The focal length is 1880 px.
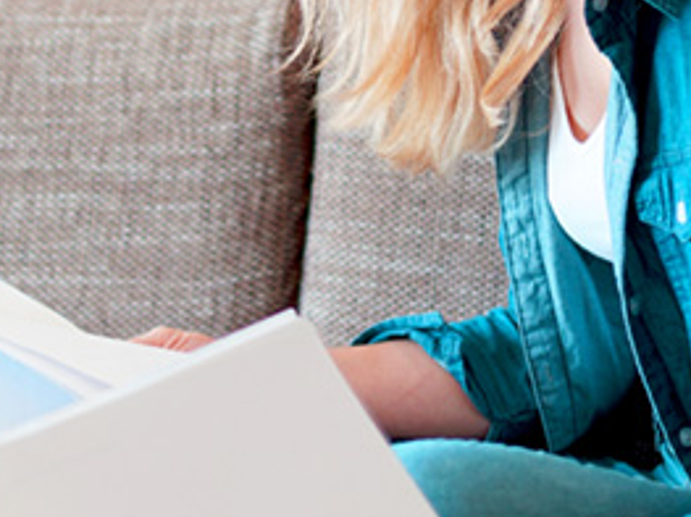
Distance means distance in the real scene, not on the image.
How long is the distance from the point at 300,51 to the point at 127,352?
1.94ft

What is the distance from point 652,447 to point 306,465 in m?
0.57

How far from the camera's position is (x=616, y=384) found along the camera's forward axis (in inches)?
46.8

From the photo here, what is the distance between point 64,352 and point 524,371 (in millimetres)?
432

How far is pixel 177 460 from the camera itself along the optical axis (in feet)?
2.18

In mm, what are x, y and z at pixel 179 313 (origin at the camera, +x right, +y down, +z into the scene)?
(-129, 43, 1468)

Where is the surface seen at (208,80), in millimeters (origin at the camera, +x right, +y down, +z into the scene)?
(-109, -142, 1487)

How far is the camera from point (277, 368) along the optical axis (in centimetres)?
68

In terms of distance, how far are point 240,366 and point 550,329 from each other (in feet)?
1.78

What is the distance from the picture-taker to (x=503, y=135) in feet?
3.93

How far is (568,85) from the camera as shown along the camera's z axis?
1154 millimetres

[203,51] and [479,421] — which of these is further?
[203,51]

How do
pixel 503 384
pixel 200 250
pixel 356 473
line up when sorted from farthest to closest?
pixel 200 250 > pixel 503 384 > pixel 356 473

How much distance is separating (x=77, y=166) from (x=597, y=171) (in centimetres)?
54

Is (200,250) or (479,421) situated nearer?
(479,421)

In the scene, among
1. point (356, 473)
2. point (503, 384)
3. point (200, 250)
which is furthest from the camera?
point (200, 250)

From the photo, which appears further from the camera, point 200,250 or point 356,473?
point 200,250

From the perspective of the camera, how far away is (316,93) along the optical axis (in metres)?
1.50

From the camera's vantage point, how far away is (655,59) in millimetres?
1005

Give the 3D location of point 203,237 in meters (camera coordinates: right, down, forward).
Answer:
(-0.11, -0.02, 1.47)

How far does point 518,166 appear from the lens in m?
1.19

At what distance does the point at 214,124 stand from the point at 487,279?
26 cm

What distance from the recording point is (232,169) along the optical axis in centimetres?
147
